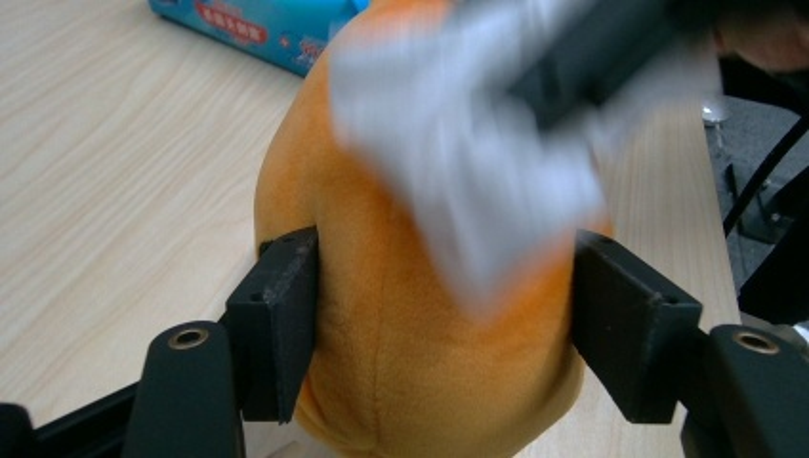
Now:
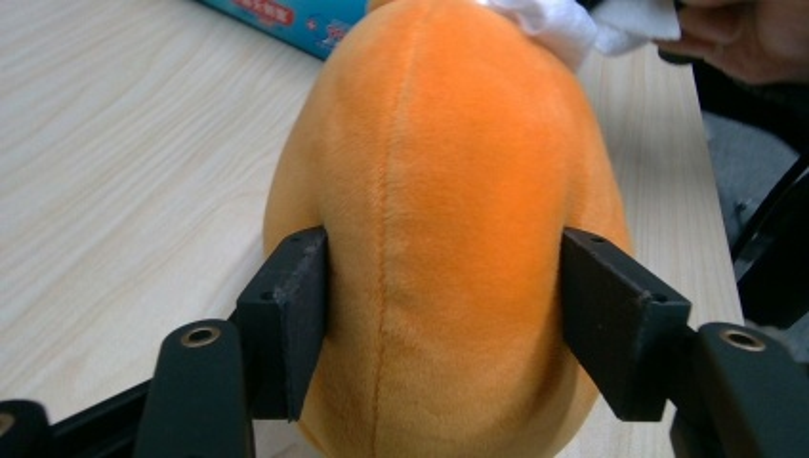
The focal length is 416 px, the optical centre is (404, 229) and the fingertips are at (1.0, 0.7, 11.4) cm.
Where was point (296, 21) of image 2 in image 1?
[269, 39]
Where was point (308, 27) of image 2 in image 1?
[281, 44]
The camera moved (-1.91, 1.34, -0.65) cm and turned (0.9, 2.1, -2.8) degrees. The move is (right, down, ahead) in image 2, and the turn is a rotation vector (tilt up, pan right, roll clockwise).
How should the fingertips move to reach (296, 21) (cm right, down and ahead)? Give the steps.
In image 1: (269, 39)
Lens distortion: small
With the camera's turn undone = (269, 39) rotated by (-0.9, -2.1, 2.8) degrees = (262, 38)
Shift in x = 262 - 296 = -34 px
Pixels from centre = 262 - 404 = -142 px
Depth = (focal length * move right - pixels from centre * move ahead) / shift = (416 * (-1.91) - (-142) * (-0.65)) / (-34) = (-794.56 - 92.3) / (-34) = -886.86 / (-34) = 26.1 cm
Right of the camera = (x - centre x) * depth / focal length = (296 - 404) * 26.1 / 416 = -6.8 cm
Down from the camera = (y - centre y) * depth / focal length = (21 - 229) * 26.1 / 416 = -13.1 cm
Offset = (right, down, depth) - fingertips = (-6.8, -13.1, 26.1) - (1.0, 0.7, 11.4) = (-7.8, -13.8, 14.7) cm
Would closing now pinch that exact spot? no
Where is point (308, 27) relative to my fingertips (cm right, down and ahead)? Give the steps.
In image 1: (281, 44)
Lens distortion: small
With the camera's turn undone = (281, 44) rotated by (-0.9, -2.1, 2.8) degrees = (274, 44)
Shift in x = 274 - 308 = -34 px
Pixels from centre = 274 - 404 = -130 px
Depth = (focal length * move right - pixels from centre * move ahead) / shift = (416 * (-1.91) - (-130) * (-0.65)) / (-34) = (-794.56 - 84.5) / (-34) = -879.06 / (-34) = 25.9 cm
Right of the camera ~ -6.1 cm
Down from the camera ~ -12.7 cm
Offset = (right, down, depth) - fingertips = (-6.1, -12.7, 25.9) - (1.0, 0.7, 11.4) = (-7.1, -13.4, 14.5) cm
Would closing now pinch that exact spot? no
